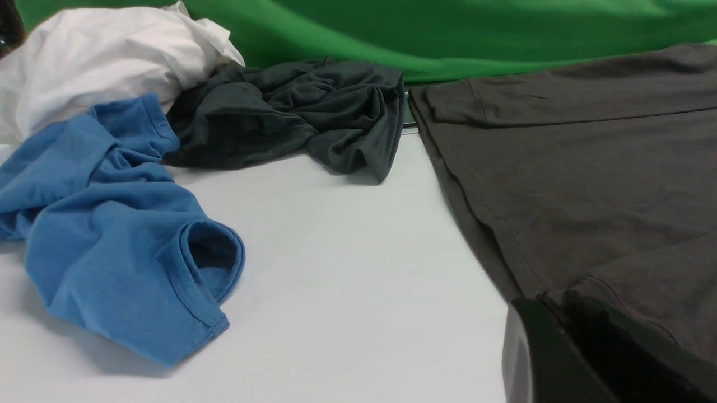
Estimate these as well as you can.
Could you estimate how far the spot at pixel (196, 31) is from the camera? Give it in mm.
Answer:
I'd say 512 millimetres.
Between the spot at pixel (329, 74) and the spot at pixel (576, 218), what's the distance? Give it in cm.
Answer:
Roughly 29.2 centimetres in a straight line.
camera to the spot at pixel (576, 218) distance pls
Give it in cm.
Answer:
About 40.8 centimetres from the camera.
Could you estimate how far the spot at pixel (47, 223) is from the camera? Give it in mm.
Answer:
I'd say 390 millimetres.
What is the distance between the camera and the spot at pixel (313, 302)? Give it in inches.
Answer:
It's roughly 13.9 inches from the lens.
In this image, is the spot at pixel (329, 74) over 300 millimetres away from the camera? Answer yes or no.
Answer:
yes
